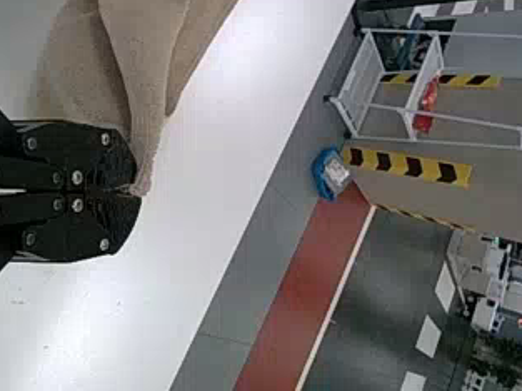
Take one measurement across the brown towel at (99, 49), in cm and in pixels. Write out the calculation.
Actual span ≈ 14.2 cm
Opposite edges: (54, 28), (182, 89)
Span in the image = √((182 - 54)² + (89 - 28)²) = 142 px
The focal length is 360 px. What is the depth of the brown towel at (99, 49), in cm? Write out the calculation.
Depth = focal length · actual span / span in the image = 360 · 14.2 / 142 = 36.0 cm
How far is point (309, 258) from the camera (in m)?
2.44
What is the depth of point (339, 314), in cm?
304.7
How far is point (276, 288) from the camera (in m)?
2.19
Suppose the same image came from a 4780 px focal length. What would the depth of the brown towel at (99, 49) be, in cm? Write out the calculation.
Depth = focal length · actual span / span in the image = 4780 · 14.2 / 142 = 478.0 cm
